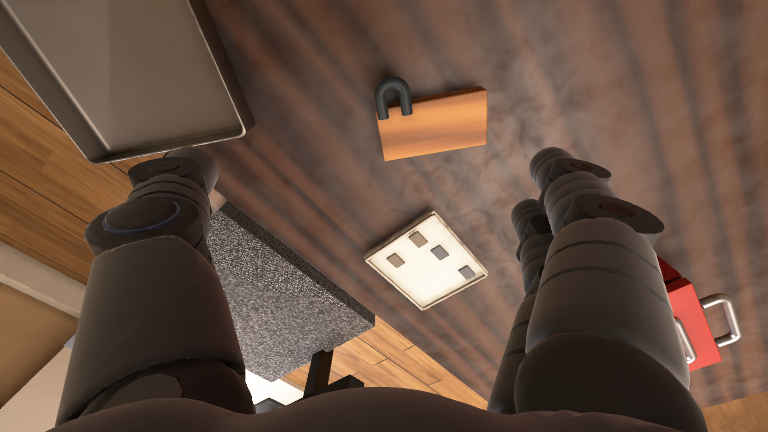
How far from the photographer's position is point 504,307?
515mm

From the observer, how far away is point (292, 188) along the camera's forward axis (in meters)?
0.392

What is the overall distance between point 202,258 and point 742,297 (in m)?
0.799

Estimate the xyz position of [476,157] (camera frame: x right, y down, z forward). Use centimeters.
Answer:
(11.8, -7.4, 36.6)

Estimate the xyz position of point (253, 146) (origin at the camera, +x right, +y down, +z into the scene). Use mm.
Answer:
(-164, -87, 361)

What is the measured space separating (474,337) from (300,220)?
1.321ft

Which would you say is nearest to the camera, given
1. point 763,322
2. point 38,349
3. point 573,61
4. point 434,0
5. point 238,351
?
point 238,351

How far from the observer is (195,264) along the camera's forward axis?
0.245 ft

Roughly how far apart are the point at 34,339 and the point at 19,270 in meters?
0.344

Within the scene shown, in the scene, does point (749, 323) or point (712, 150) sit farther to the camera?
point (749, 323)

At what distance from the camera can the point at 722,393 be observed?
0.664 meters

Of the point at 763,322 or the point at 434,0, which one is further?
the point at 763,322

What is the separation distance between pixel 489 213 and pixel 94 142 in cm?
51.0

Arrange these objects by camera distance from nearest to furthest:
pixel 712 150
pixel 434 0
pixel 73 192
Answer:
pixel 434 0, pixel 712 150, pixel 73 192

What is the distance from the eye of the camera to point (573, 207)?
89 millimetres

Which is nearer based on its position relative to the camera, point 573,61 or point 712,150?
point 573,61

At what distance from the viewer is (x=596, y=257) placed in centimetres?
6.5

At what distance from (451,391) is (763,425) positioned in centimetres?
266.3

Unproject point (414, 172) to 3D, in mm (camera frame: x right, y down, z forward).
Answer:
(40, -57, 378)

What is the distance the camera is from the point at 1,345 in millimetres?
1272

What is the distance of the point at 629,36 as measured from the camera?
296 millimetres

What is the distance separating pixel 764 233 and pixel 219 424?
70.1cm

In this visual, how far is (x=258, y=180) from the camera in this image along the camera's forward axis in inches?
15.19
